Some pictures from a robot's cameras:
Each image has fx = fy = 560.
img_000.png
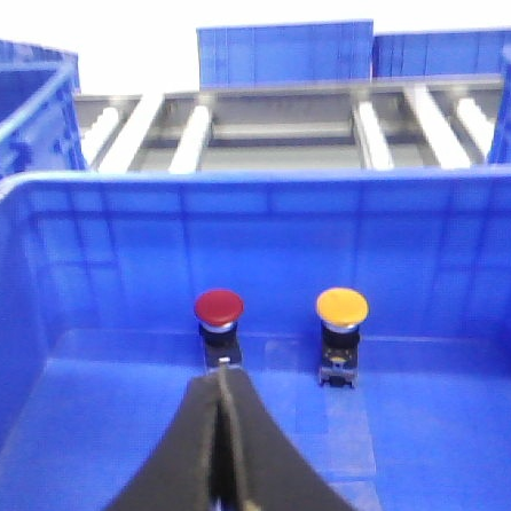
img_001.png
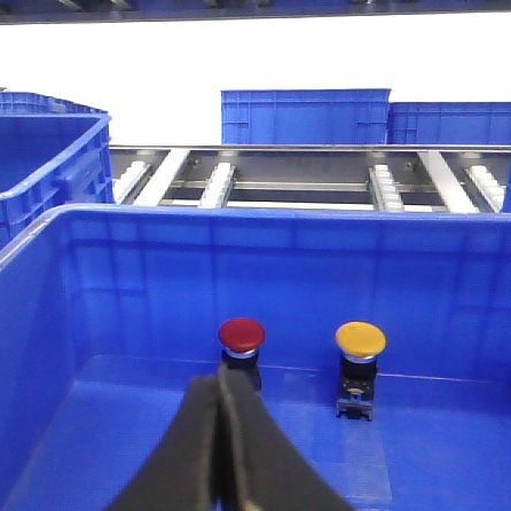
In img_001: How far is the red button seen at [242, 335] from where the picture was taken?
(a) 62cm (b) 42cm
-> (b)
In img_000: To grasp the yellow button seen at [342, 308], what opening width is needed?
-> 3cm.
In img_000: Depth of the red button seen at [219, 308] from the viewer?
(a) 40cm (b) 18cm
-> (a)
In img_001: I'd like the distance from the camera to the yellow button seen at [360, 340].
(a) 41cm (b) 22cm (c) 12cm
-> (a)
